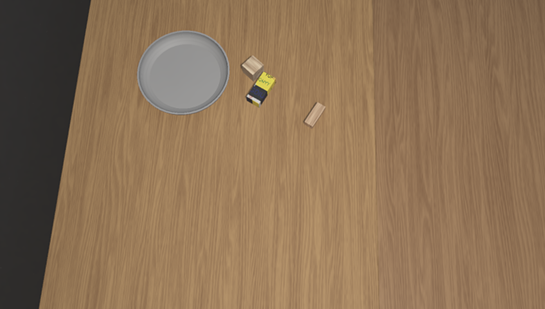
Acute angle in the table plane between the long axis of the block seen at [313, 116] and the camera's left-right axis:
57 degrees
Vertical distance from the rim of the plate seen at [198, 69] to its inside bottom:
2 cm
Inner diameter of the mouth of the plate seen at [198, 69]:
19 cm
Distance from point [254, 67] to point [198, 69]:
12 cm
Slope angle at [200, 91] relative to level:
0 degrees
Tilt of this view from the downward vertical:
17 degrees
